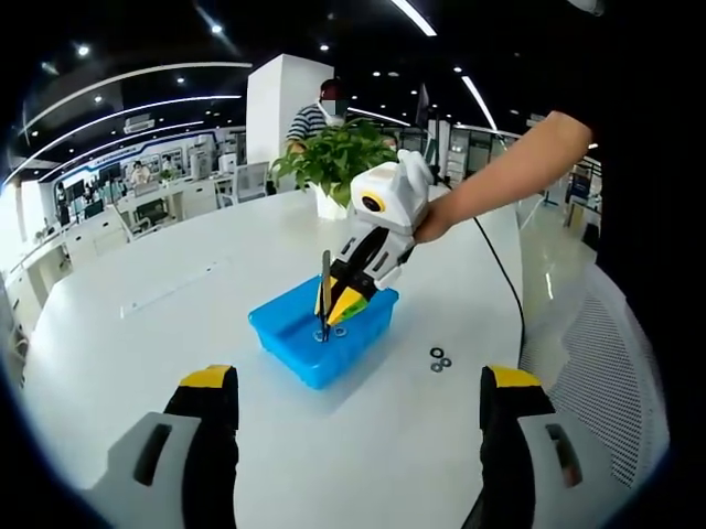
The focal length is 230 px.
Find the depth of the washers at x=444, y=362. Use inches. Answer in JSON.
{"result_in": 10.4}
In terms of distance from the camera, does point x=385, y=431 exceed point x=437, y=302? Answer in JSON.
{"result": false}
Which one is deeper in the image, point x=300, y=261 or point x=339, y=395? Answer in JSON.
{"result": "point x=300, y=261"}
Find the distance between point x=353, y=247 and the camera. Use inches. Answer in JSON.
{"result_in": 10.8}
